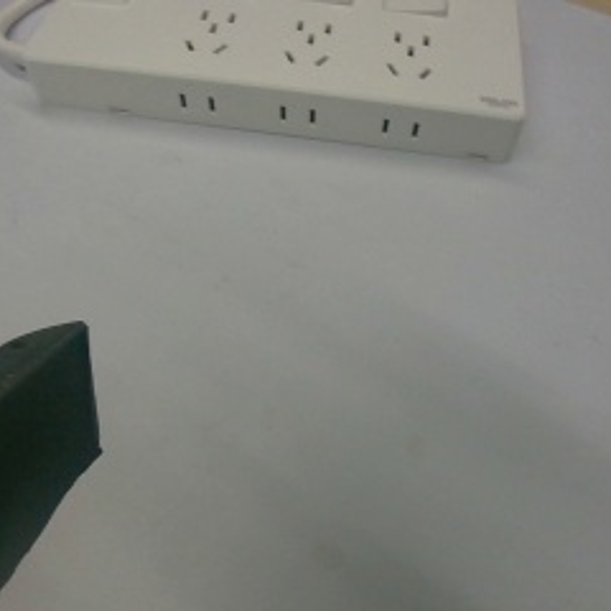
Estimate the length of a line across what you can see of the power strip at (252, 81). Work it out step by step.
Physical size ~ 21.2 cm
Endpoints: (31, 81), (523, 81)
Size in the image = 523 - 31 = 492 px
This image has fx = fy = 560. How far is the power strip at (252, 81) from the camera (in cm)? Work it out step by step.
Depth = focal length * physical size / size in the image = 560 * 21.2 / 492 = 24.1 cm
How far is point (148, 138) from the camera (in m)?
0.243
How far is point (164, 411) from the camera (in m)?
0.177
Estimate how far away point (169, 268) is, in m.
0.207
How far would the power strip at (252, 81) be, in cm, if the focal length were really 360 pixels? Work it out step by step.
Depth = focal length * physical size / size in the image = 360 * 21.2 / 492 = 15.5 cm
